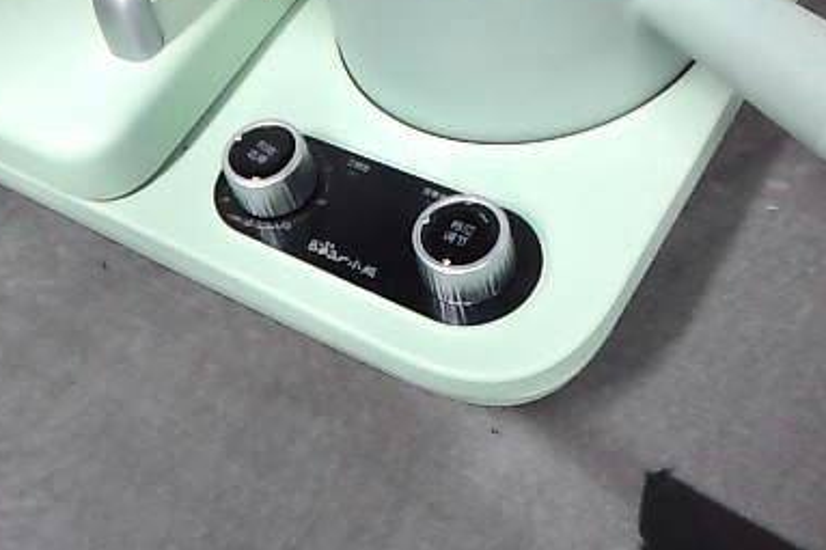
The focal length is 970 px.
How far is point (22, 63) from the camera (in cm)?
41.0
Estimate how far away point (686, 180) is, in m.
0.340
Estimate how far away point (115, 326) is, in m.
0.435
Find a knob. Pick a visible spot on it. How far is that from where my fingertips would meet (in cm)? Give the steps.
Where the fingertips would meet: at (303, 509), depth ≈ 12.3 cm
Knob: at (270, 169), depth ≈ 36.2 cm
Forward = object depth − fingertip depth = 36.2 − 12.3 = 23.9 cm
Right of the fingertips ≈ -1.0 cm
Down from the fingertips ≈ -6.9 cm
Total distance = √(forward² + right² + down²) = √(23.9² + (-1.0)² + (-6.9)²) = 24.9 cm
